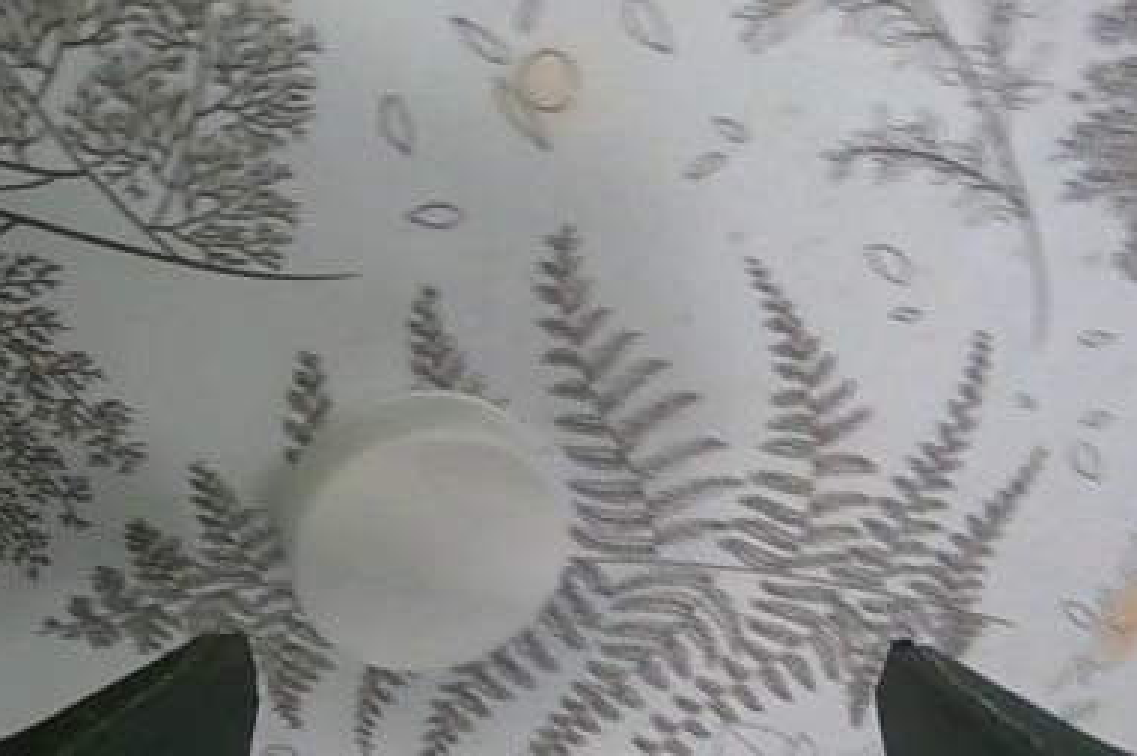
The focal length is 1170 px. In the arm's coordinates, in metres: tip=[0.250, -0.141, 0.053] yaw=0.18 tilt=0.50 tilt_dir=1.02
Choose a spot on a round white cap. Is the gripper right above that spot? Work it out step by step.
Round white cap: at (427, 519)
Going straight down, the gripper lands at: (503, 561)
Gap right in the picture ≈ -0.011 m
Gap up in the picture ≈ 0.008 m
Picture right, in the arm's axes = (cos(yaw), sin(yaw)) = (cos(0.18), sin(0.18)) = (0.984, 0.179)
Picture up, in the arm's axes = (-sin(yaw), cos(yaw)) = (-0.179, 0.984)
Move = gap right * picture right + gap up * picture up = -0.011 * (0.984, 0.179) + 0.008 * (-0.179, 0.984) = (-0.012, 0.006) m
New position = tip + move = (0.250, -0.141) + (-0.012, 0.006) = (0.238, -0.135) m
Distance to move = sqrt((-0.012)^2 + 0.006^2) = 0.013 m
Lined up (within 0.02 m)? 0.013 < 0.02, so yes
